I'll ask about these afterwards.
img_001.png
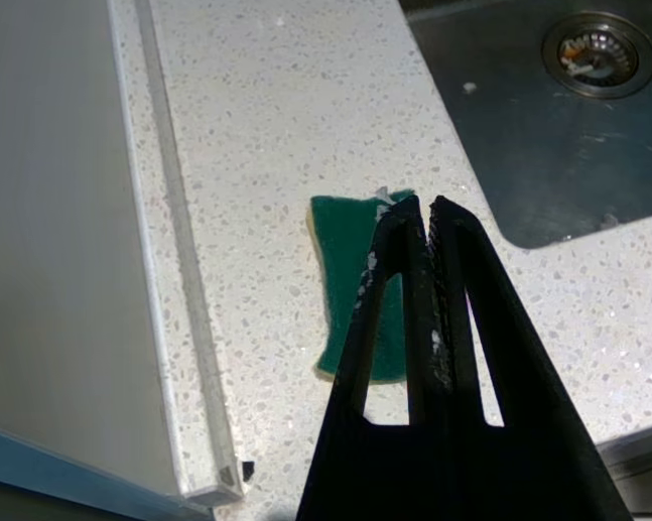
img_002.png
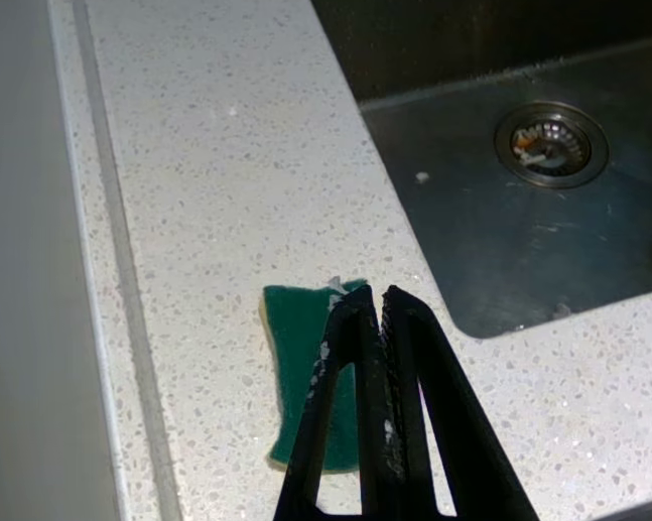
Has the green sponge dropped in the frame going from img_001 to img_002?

yes

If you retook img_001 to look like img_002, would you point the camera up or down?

up

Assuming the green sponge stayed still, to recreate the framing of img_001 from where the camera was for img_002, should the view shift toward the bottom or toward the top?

toward the bottom

